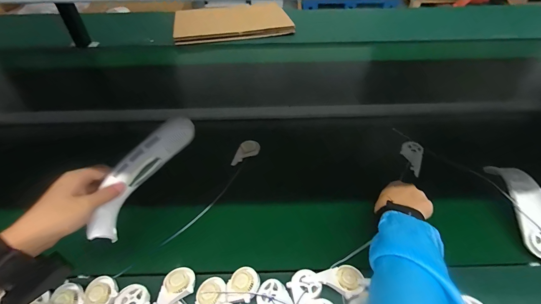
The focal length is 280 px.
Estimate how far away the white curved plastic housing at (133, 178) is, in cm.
40.6
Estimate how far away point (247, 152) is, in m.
0.617
